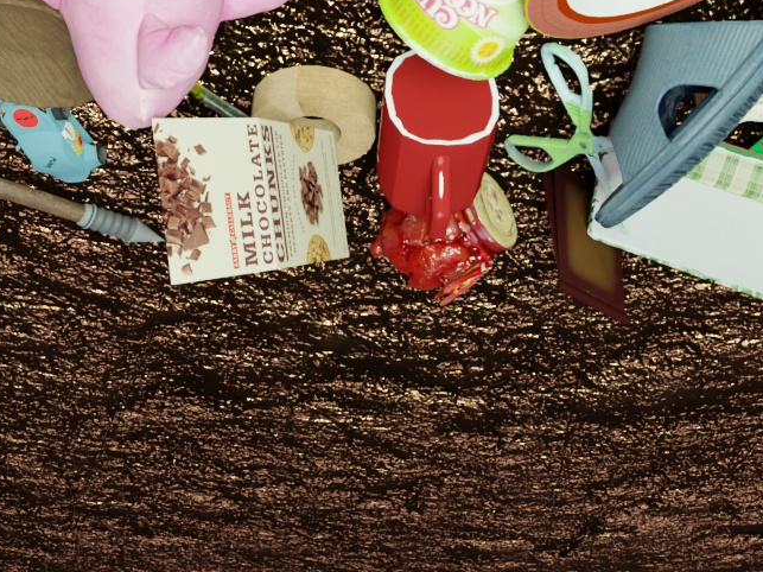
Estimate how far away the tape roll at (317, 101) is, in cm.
82.1
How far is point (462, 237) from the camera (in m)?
0.857
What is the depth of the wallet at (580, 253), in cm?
89.3
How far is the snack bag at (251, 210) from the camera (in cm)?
71.2
